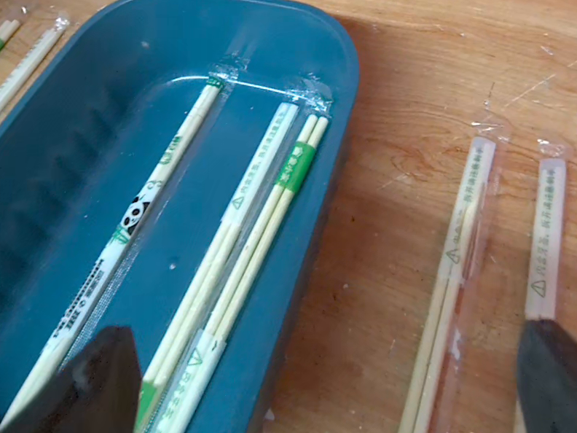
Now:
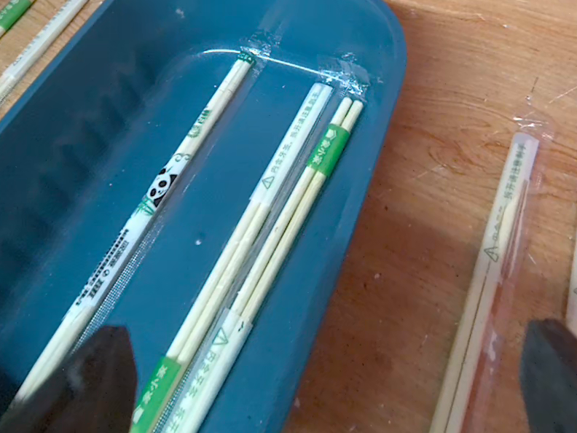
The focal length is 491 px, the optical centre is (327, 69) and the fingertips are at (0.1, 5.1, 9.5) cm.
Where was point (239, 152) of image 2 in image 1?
[210, 175]
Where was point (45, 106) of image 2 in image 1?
[17, 144]
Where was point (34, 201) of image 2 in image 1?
[10, 239]
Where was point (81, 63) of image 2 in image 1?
[50, 101]
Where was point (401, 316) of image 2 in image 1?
[369, 323]
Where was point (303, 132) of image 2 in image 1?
[271, 151]
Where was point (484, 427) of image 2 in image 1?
[450, 424]
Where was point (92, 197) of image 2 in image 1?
[68, 230]
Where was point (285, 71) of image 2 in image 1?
[253, 93]
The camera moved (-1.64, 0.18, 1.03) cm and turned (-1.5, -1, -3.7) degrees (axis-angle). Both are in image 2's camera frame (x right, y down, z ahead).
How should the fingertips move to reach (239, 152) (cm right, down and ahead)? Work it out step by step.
Same point in image 1: (210, 175)
Lens distortion: small
Corrected for the turn = (210, 175) rotated by (1.5, 1, 3.7) degrees = (213, 154)
Shift in x = 213 − 239 = -26 px
Pixels from centre = 213 − 327 = -114 px
Depth = (focal length × move right − pixels from centre × move ahead) / shift = (491 × (-1.64) − (-114) × 1.03) / (-26) = (-805.24 − (-117.42)) / (-26) = -687.82 / (-26) = 26.5 cm
Right of the camera ≈ -4.7 cm
Down from the camera ≈ 4.2 cm
From the fingertips = (right, down, depth) − fingertips = (-4.7, 4.2, 26.5) − (0.1, 5.1, 9.5) = (-4.8, -0.9, 17.0) cm
Is that point where the fingertips would close? no
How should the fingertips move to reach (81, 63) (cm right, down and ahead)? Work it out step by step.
Same point in image 1: (50, 101)
Lens distortion: small
Corrected for the turn = (50, 101) rotated by (1.5, 1, 3.7) degrees = (60, 70)
Shift in x = 60 − 81 = -21 px
Pixels from centre = 60 − 327 = -267 px
Depth = (focal length × move right − pixels from centre × move ahead) / shift = (491 × (-1.64) − (-267) × 1.03) / (-21) = (-805.24 − (-275.01)) / (-21) = -530.23 / (-21) = 25.2 cm
Right of the camera = (x − centre x) × depth / focal length = (81 − 327) × 25.2 / 491 = -12.6 cm
Down from the camera = (y − centre y) × depth / focal length = (63 − 69) × 25.2 / 491 = -0.3 cm
From the fingertips = (right, down, depth) − fingertips = (-12.6, -0.3, 25.2) − (0.1, 5.1, 9.5) = (-12.7, -5.4, 15.7) cm
Is that point where the fingertips would close? no
